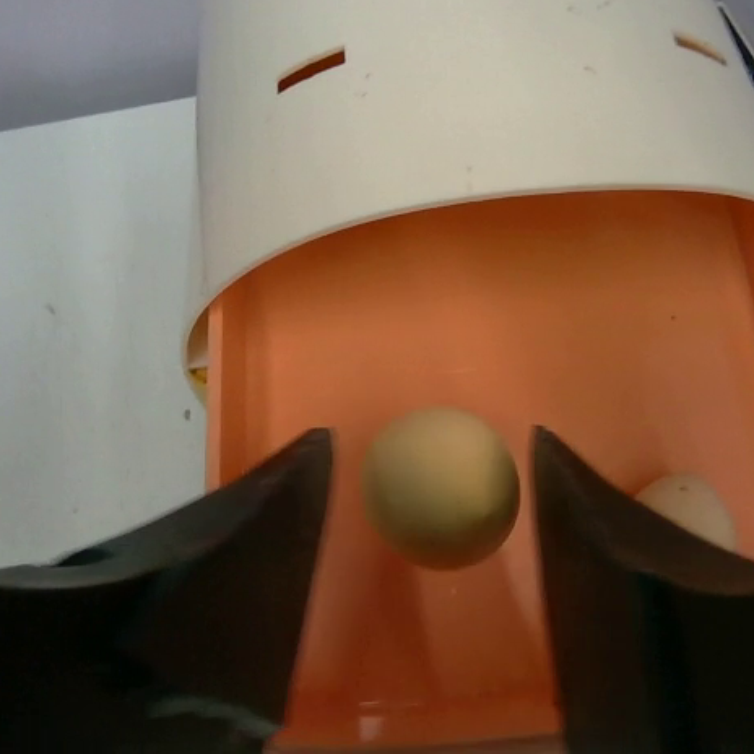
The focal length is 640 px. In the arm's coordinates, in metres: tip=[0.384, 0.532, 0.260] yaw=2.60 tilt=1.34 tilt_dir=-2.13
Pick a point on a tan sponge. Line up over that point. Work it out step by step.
Tan sponge: at (442, 486)
Where the gripper would land: (430, 444)
Offset right in the image: about 0.004 m
Offset up in the image: about -0.012 m
Image right, in the arm's axes = (cos(yaw), sin(yaw)) = (cos(2.60), sin(2.60)) = (-0.857, 0.516)
Image up, in the arm's axes = (-sin(yaw), cos(yaw)) = (-0.516, -0.857)
Move = offset right * image right + offset up * image up = 0.004 * (-0.857, 0.516) + (-0.012) * (-0.516, -0.857) = (0.003, 0.012) m
New position = tip + move = (0.384, 0.532) + (0.003, 0.012) = (0.387, 0.544) m
Distance to move = sqrt(0.003^2 + 0.012^2) = 0.012 m
Lined up already (within 0.02 m)? 0.012 < 0.02, so yes
